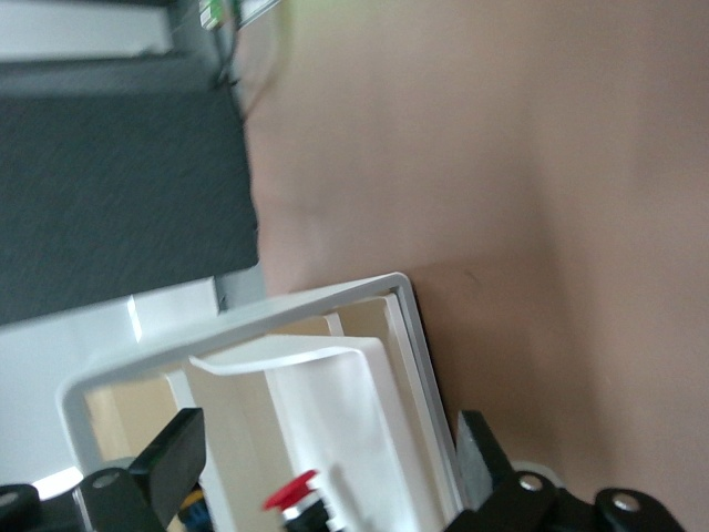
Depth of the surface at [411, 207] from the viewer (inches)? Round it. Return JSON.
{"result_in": 16}

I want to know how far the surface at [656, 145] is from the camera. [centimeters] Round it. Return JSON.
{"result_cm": 22}

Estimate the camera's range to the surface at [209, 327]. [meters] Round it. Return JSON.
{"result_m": 0.38}

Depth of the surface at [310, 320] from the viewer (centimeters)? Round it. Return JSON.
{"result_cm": 37}

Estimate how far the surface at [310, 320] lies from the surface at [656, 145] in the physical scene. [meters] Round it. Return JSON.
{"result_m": 0.27}

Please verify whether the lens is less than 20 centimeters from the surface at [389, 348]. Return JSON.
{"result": false}

